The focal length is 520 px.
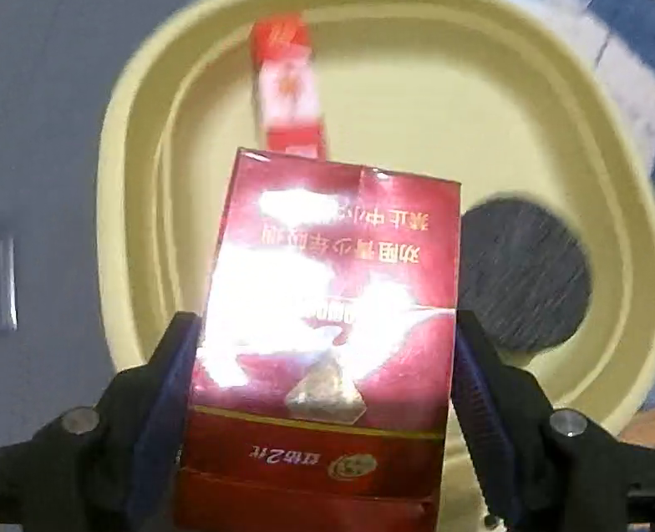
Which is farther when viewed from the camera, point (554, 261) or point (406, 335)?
point (554, 261)

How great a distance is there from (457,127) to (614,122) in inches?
3.31

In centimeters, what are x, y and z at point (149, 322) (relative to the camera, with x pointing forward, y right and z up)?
(17.2, -6.2, -2.1)

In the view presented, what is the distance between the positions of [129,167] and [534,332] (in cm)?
16.1

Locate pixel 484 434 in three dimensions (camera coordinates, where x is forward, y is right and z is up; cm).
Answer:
(8.7, 2.8, -3.1)

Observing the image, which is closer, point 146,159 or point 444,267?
point 444,267

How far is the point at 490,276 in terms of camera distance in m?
0.171

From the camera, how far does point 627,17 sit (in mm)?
295

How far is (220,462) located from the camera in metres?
0.097

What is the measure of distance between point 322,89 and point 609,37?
211mm

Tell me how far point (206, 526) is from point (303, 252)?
0.204ft

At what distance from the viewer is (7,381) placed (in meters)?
0.179

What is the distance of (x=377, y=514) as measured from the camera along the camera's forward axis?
0.097m

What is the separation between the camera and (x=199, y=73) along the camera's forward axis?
0.212 meters

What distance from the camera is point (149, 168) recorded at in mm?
198

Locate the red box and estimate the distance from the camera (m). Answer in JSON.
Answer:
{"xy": [321, 353], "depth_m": 0.103}

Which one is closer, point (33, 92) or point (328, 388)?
point (328, 388)

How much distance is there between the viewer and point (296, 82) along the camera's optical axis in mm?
189
